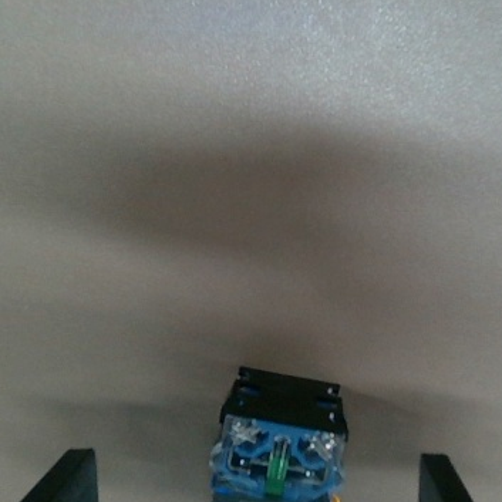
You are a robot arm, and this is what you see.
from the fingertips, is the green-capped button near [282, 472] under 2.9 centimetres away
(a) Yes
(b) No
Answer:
(a) Yes
